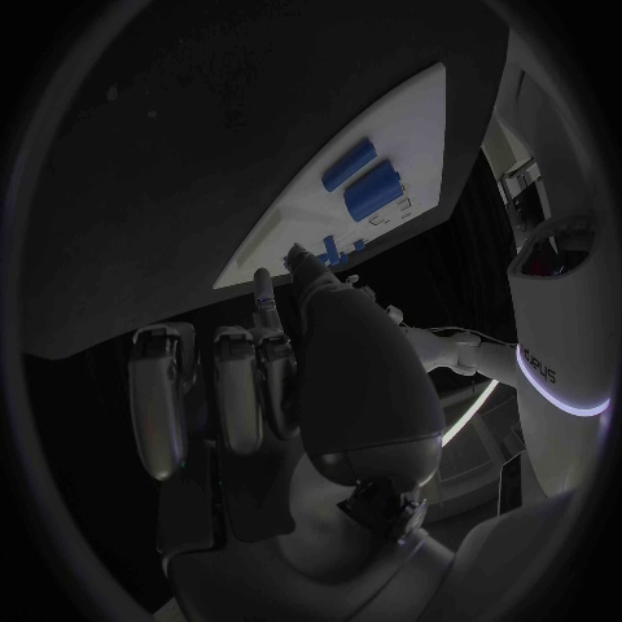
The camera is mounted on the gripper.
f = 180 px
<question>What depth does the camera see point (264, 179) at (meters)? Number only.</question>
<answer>0.135</answer>
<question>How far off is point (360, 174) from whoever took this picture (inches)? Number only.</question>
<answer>6.3</answer>
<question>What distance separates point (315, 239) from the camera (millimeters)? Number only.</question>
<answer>275</answer>
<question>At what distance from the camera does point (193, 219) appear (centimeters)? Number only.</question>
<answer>13.6</answer>
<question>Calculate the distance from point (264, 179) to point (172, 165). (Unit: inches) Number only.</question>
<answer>3.0</answer>
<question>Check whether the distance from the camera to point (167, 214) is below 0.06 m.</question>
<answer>No.</answer>
